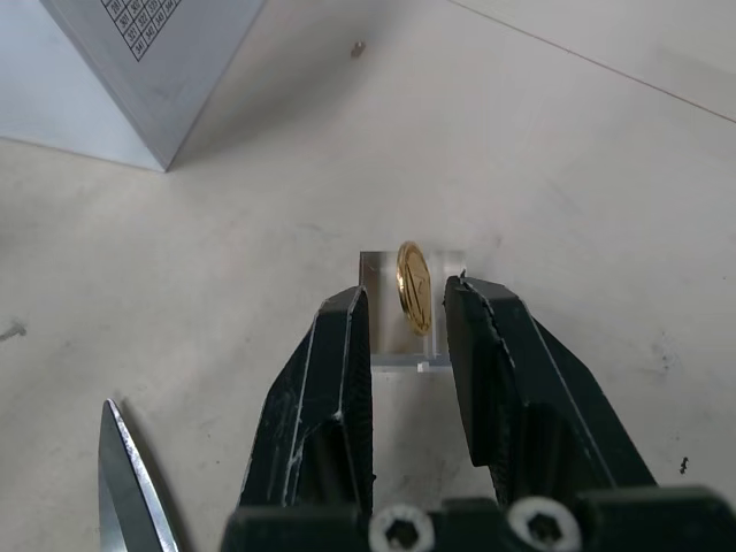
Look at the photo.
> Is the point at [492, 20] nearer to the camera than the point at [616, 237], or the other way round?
point at [616, 237]
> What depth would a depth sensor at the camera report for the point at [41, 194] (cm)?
15
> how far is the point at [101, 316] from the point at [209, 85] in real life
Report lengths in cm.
9
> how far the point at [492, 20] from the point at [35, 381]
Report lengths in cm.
20
